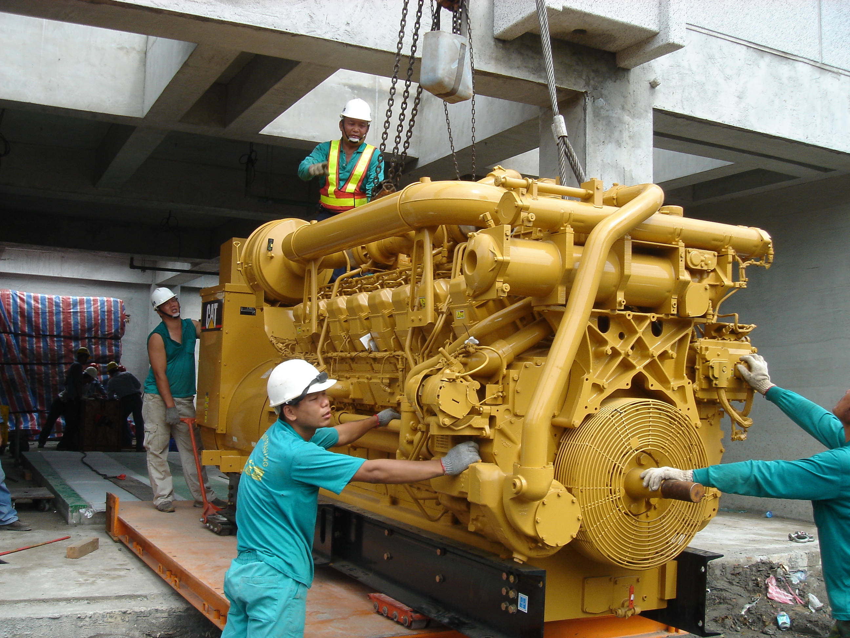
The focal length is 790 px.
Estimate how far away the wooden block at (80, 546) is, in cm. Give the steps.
Edge pixels: (66, 555), (98, 540)
Real size ~ 24.8 cm
Apparent size = sqrt((98 - 66)**2 + (555 - 540)**2) = 35 px
Depth = focal length * real size / apparent size = 790 * 24.8 / 35 = 559.8 cm
